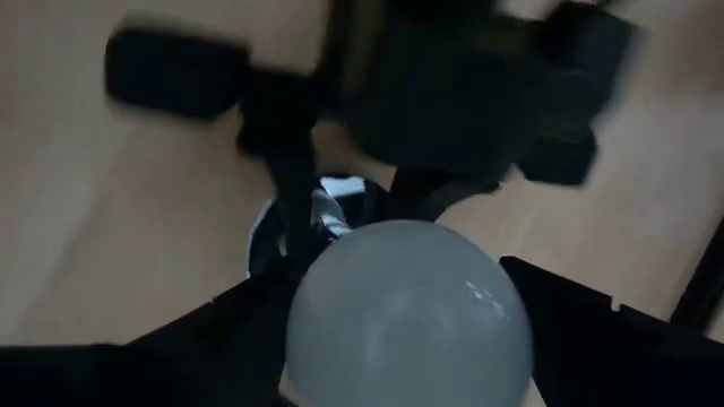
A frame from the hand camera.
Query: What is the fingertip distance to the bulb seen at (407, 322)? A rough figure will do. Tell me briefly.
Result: The bulb seen at (407, 322) is 3 cm away.
